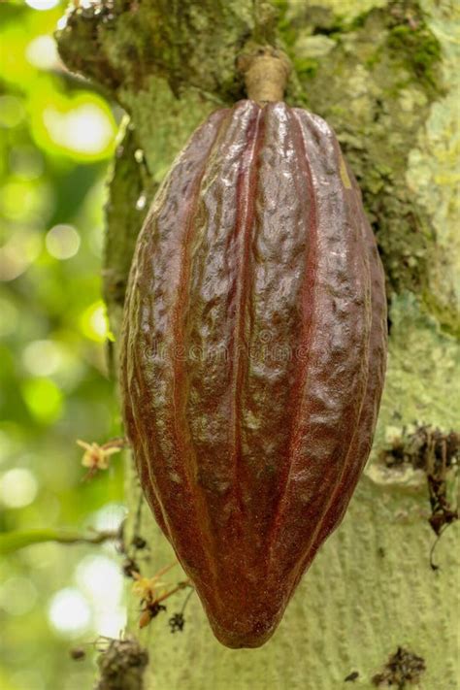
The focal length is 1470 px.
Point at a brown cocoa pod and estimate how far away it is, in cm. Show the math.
Pixel: (253, 356)
Edges: (238, 643), (269, 104)
Size in the image = √((269 − 238)² + (643 − 104)²) = 540 px
True size ≈ 16.7 cm
Distance from the camera = focal length × true size ÷ size in the image = 1470 × 16.7 ÷ 540 = 45.5 cm
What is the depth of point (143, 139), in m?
0.580
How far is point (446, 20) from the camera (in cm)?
57.4
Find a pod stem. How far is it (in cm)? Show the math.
Pixel: (265, 74)
Edges: (260, 47), (269, 102)
Size in the image = √((269 − 260)² + (102 − 47)²) = 56 px
True size ≈ 2.1 cm
Distance from the camera = focal length × true size ÷ size in the image = 1470 × 2.1 ÷ 56 = 55.1 cm
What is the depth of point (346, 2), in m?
0.570
